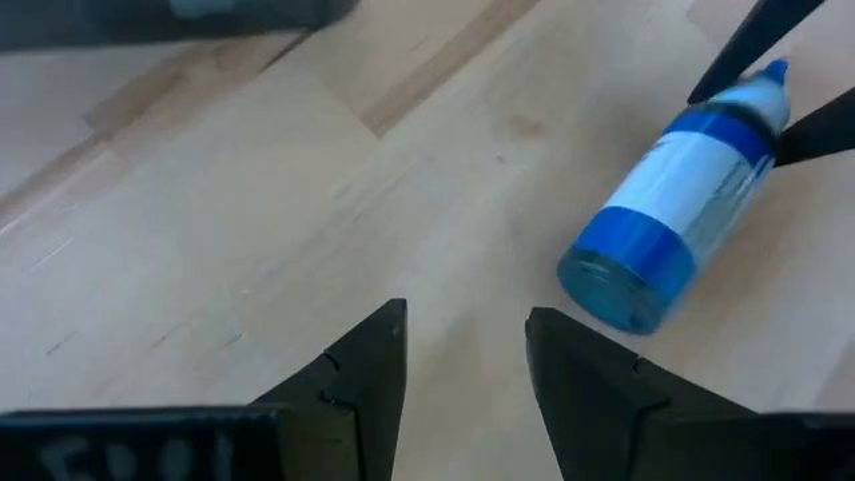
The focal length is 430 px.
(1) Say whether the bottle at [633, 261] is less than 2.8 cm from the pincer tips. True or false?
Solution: False
